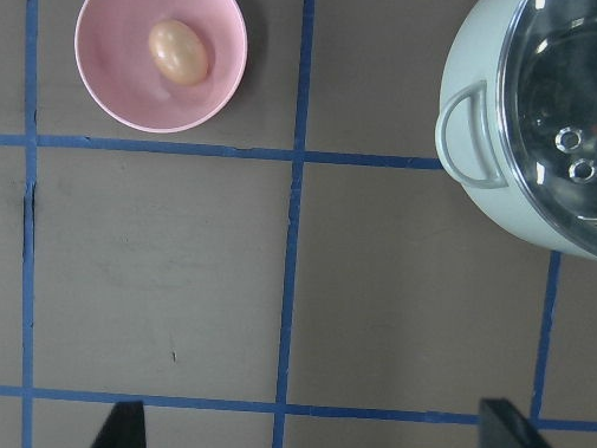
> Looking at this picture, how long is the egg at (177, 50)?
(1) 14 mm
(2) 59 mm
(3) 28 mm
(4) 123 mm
(2) 59 mm
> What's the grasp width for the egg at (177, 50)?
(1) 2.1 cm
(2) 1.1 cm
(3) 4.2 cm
(3) 4.2 cm
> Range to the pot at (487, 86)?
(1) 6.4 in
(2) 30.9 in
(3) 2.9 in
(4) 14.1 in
(4) 14.1 in
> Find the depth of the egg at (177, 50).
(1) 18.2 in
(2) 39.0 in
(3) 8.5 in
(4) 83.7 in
(1) 18.2 in
